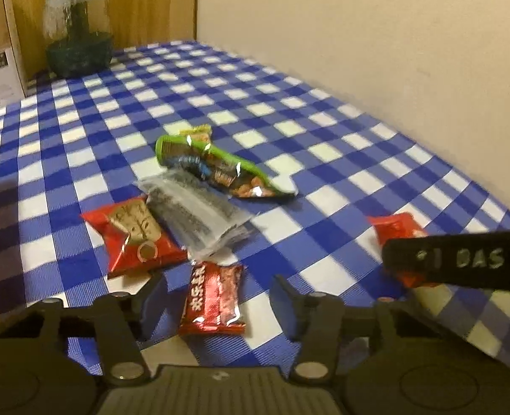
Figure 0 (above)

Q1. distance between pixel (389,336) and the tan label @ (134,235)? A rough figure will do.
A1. ~0.15m

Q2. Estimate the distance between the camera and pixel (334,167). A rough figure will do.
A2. Roughly 0.30m from the viewpoint.

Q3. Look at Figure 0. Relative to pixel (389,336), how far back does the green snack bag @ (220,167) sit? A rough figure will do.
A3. Looks like 0.16m.

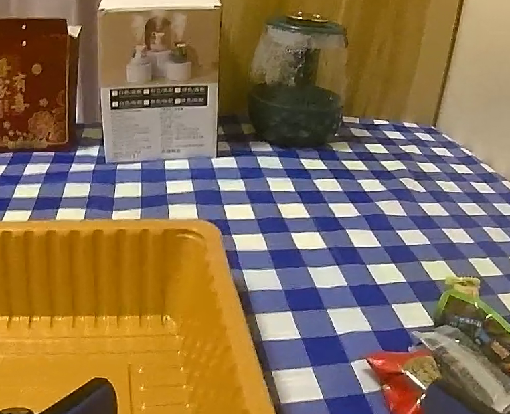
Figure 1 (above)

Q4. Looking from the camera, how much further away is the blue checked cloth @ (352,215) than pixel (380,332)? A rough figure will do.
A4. About 0.15m.

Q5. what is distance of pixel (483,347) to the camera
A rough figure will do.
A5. 0.32m or so.

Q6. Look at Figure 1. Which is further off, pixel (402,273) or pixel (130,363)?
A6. Farther: pixel (402,273)

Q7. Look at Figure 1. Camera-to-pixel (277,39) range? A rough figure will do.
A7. About 0.59m from the camera.

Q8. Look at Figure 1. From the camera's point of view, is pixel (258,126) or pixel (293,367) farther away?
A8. Pixel (258,126), I'd say.

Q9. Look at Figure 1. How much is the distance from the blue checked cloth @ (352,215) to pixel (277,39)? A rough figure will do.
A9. It comes to 0.24m.

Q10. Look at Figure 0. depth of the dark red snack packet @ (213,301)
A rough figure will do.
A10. About 0.16m.

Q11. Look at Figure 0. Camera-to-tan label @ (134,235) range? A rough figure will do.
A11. Close to 0.17m.

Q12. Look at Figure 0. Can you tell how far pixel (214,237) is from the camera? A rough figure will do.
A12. Looks like 0.19m.

